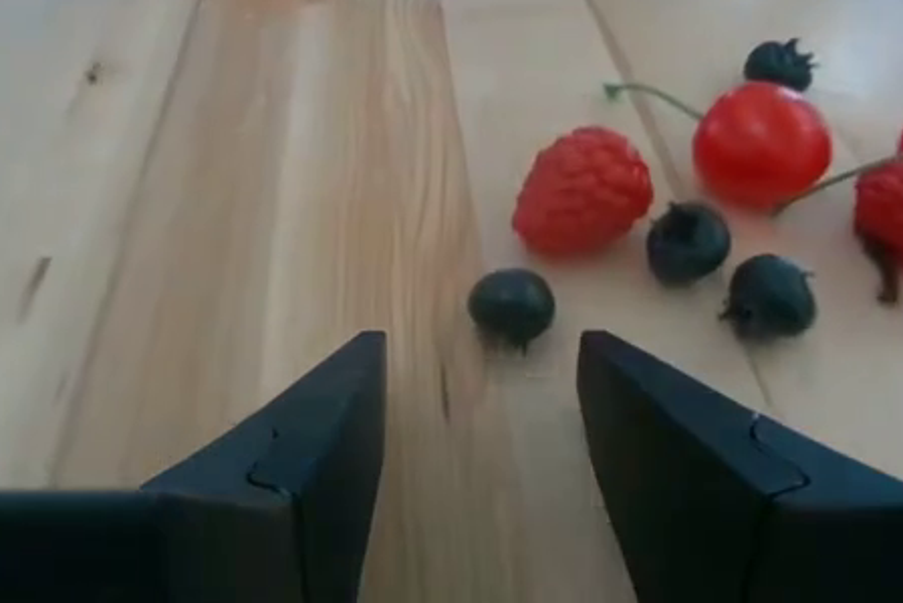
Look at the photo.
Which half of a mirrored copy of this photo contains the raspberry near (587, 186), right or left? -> Left
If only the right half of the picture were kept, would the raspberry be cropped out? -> No
